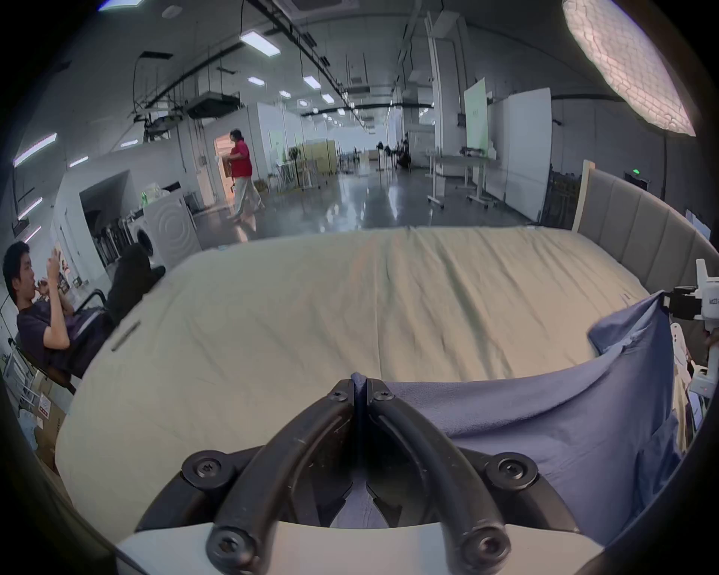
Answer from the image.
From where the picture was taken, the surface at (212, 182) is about 5.3 metres away.
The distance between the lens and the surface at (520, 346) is 0.3 metres.
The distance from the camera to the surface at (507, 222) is 2.1 metres.
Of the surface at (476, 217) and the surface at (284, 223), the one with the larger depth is the surface at (284, 223).
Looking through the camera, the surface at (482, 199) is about 2.9 metres away.
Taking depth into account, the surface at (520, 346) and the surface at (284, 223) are 3.0 metres apart.
